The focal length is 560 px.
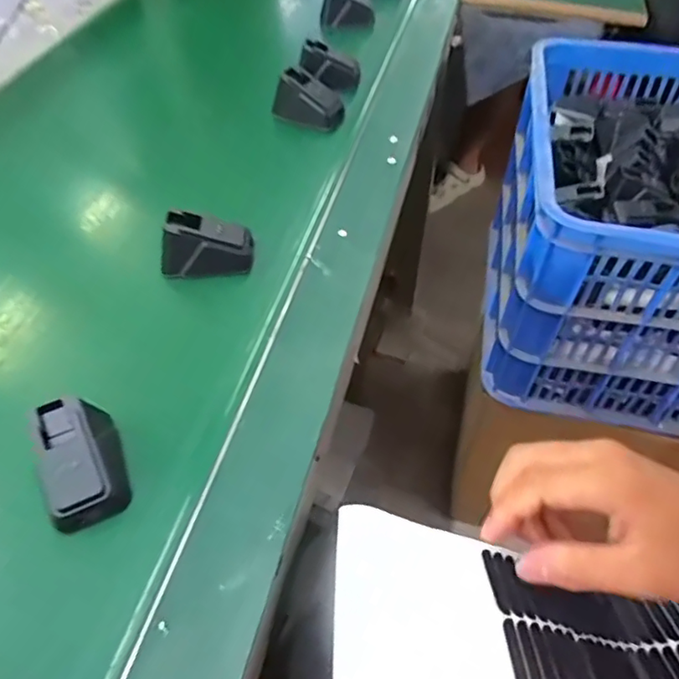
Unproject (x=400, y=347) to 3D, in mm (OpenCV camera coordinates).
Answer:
(139, 19, 1277)

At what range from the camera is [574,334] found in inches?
24.64

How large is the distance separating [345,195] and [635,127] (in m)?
0.41

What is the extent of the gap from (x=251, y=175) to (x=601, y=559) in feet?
3.80

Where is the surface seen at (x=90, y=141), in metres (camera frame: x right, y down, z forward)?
(-0.509, -0.404, 1.141)

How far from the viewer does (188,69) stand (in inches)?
43.42

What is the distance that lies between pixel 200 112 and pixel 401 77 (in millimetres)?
584

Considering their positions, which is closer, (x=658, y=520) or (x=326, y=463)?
(x=658, y=520)

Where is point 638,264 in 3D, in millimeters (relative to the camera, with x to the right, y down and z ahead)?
(282, -70, 529)

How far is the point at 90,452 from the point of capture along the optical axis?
0.30 m

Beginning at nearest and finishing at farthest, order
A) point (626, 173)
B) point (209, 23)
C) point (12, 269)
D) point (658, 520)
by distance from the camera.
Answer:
point (658, 520) → point (626, 173) → point (209, 23) → point (12, 269)

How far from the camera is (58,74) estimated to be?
1.03 m

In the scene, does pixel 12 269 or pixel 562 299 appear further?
pixel 12 269

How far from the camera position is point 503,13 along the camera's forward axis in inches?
30.34

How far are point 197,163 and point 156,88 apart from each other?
0.576ft

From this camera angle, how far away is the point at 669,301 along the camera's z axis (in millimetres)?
564

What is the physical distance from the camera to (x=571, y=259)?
1.804ft

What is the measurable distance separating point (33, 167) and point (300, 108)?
0.81 metres

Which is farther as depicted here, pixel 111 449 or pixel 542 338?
pixel 542 338

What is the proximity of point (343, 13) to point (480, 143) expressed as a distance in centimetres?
107.8

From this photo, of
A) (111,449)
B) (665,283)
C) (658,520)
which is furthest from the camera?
(665,283)

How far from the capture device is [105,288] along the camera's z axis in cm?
128.4

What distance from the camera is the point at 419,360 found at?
4.187ft
